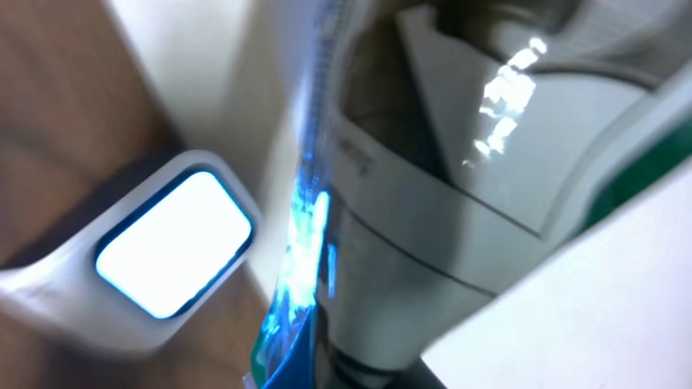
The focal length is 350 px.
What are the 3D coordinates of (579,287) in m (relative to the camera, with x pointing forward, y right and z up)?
(0.200, 0.136, -0.055)

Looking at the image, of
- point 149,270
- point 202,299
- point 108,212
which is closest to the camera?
point 108,212

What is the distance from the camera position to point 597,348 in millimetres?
217

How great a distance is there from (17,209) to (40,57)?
0.094 meters

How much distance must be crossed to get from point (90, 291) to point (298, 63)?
165 millimetres

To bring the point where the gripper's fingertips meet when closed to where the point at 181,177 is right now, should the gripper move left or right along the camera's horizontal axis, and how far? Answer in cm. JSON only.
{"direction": "left", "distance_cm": 9.3}

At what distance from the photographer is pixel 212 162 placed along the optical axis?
21.9 cm

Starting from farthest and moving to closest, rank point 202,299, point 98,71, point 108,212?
point 98,71
point 202,299
point 108,212

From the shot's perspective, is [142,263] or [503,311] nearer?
[142,263]

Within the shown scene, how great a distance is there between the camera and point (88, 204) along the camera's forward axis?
0.235 metres

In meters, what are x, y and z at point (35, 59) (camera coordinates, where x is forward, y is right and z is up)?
(0.214, -0.189, 0.082)

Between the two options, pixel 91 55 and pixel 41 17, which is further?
pixel 91 55

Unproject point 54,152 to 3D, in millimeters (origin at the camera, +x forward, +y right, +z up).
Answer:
(221, -183, 26)

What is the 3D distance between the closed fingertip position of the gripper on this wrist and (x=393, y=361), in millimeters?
37

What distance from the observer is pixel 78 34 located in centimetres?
23.4

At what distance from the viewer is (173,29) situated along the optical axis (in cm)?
22.6

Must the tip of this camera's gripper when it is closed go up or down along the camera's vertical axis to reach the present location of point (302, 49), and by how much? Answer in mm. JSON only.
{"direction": "up", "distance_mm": 117}

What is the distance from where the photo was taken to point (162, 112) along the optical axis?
280mm

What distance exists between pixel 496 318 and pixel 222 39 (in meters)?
0.256

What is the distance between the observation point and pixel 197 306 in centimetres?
22.2

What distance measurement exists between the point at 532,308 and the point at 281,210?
18.8 cm

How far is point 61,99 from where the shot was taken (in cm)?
22.5

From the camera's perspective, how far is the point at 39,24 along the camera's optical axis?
0.216 meters

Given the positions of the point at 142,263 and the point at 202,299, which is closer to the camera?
the point at 142,263

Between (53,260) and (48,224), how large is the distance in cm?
7.2

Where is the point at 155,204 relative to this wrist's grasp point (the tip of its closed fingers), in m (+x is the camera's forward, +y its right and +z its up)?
(0.097, -0.103, 0.028)
